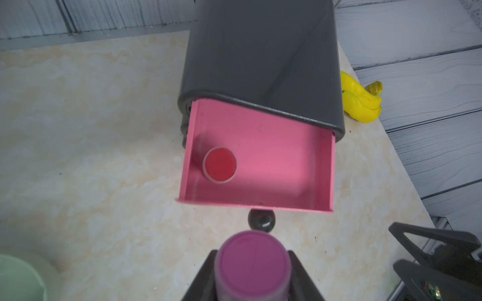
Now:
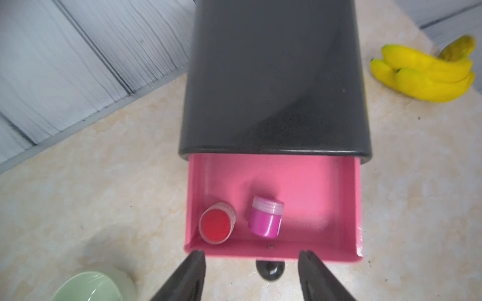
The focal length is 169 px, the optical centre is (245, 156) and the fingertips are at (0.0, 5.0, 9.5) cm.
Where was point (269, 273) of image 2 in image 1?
[262, 225]
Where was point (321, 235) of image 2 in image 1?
[298, 199]
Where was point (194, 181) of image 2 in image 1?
[196, 124]
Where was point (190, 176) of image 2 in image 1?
[192, 119]
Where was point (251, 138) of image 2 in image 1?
[258, 97]
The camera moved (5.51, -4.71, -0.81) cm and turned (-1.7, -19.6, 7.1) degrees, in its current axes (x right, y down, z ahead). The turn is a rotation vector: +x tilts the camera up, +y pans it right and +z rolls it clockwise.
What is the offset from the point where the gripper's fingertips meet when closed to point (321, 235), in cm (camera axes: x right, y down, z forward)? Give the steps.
Same point in image 1: (298, 199)
Lens distortion: small
Without the rotation = (298, 199) rotated by (1.7, 19.6, -7.1) degrees = (378, 189)
Disparity in x = 378 - 321 = 57 px
Pixels from centre = 378 - 245 = 133 px
Depth = (focal length * move right - pixels from centre * move ahead) / disparity = (169 * 5.51 - 133 * (-0.81)) / 57 = (931.19 - (-107.73)) / 57 = 1038.92 / 57 = 18.2 cm
Right of the camera: about 8.2 cm
Down from the camera: about 7.9 cm
Offset = (right, down, depth) - fingertips = (8.2, 7.9, 18.2) - (0.0, 5.0, 9.5) = (8.2, 2.9, 8.7) cm
Would the fingertips close on that exact spot? no
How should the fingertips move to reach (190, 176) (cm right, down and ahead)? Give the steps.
Same point in image 1: (192, 119)
Lens distortion: small
Without the rotation = (192, 119) rotated by (1.7, 19.6, -7.1) degrees = (247, 119)
Disparity in x = 247 - 190 = 57 px
Pixels from centre = 247 - 245 = 2 px
Depth = (focal length * move right - pixels from centre * move ahead) / disparity = (169 * 5.51 - 2 * (-0.81)) / 57 = (931.19 - (-1.62)) / 57 = 932.81 / 57 = 16.4 cm
Right of the camera = (x - centre x) * depth / focal length = (190 - 245) * 16.4 / 169 = -5.3 cm
Down from the camera = (y - centre y) * depth / focal length = (176 - 156) * 16.4 / 169 = 1.9 cm
Offset = (right, down, depth) - fingertips = (-5.3, 1.9, 16.4) - (0.0, 5.0, 9.5) = (-5.3, -3.1, 6.9) cm
Would the fingertips close on that exact spot? no
